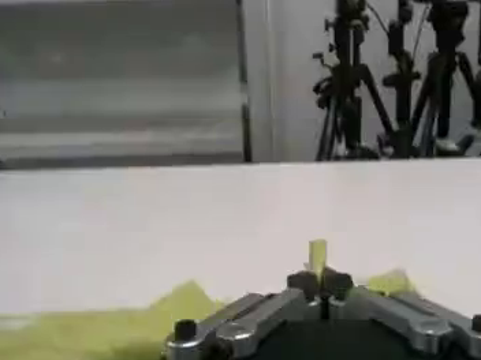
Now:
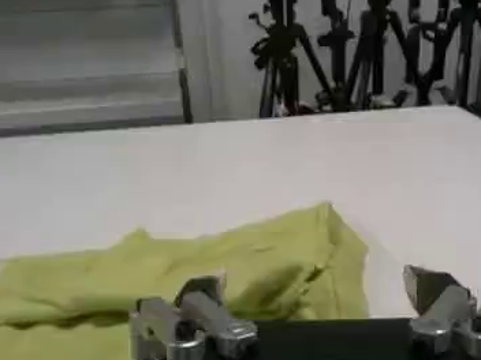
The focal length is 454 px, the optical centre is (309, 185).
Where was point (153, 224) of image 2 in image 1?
[207, 275]
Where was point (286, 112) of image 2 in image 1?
[346, 152]
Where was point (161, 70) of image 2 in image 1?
[225, 106]
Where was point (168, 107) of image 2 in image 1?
[230, 142]
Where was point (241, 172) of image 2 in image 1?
[302, 220]
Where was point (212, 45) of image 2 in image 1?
[275, 83]
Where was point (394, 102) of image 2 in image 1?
[459, 147]
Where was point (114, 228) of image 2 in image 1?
[165, 277]
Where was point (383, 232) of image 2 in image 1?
[466, 306]
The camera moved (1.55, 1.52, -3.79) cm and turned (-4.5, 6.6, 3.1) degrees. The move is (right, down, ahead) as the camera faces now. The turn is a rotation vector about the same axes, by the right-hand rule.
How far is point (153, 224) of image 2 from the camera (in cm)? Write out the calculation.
Match in image 1: (207, 275)
Lens distortion: small
With the camera's turn undone = (207, 275) rotated by (4.5, -6.6, -3.1) degrees = (156, 248)
Shift in y = 248 - 224 = 24 px
Pixels from centre = 248 - 185 = 63 px
Depth = (focal length * move down - pixels from centre * move ahead) / shift = (454 * 1.52 - 63 * (-3.79)) / 24 = (690.08 - (-238.77)) / 24 = 928.85 / 24 = 38.7 cm
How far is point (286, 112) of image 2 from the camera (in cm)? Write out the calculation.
Match in image 1: (346, 152)
Lens distortion: small
With the camera's turn undone = (346, 152) rotated by (4.5, -6.6, -3.1) degrees = (291, 115)
Shift in x = 291 - 286 = 5 px, too small to triangulate
Depth by eye ≈ 117.3 cm
